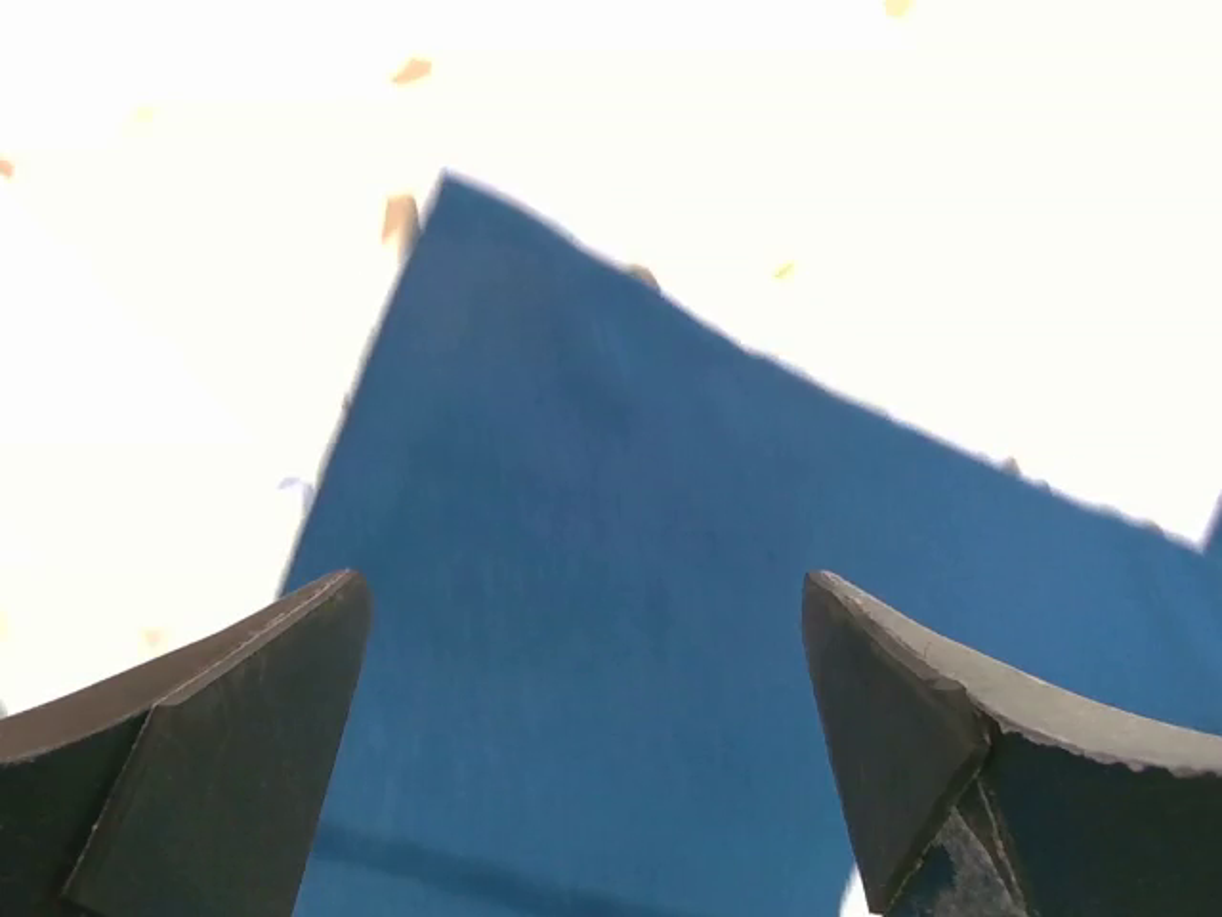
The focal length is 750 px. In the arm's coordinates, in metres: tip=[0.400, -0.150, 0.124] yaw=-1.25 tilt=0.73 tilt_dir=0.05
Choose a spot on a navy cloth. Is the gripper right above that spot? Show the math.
Navy cloth: at (583, 497)
Going straight down, the gripper lands at: (518, 490)
Offset right in the picture: about 0.022 m
Offset up in the picture: about -0.004 m
Picture right, in the arm's axes = (cos(yaw), sin(yaw)) = (cos(-1.25), sin(-1.25)) = (0.315, -0.949)
Picture up, in the arm's axes = (-sin(yaw), cos(yaw)) = (0.949, 0.315)
Move = offset right * picture right + offset up * picture up = 0.022 * (0.315, -0.949) + (-0.004) * (0.949, 0.315) = (0.003, -0.022) m
Goal = tip + move = (0.400, -0.150) + (0.003, -0.022) = (0.403, -0.172) m
Length of the move = sqrt(0.003^2 + (-0.022)^2) = 0.022 m
Lined up (within 0.02 m)? 0.022 >= 0.02, so no
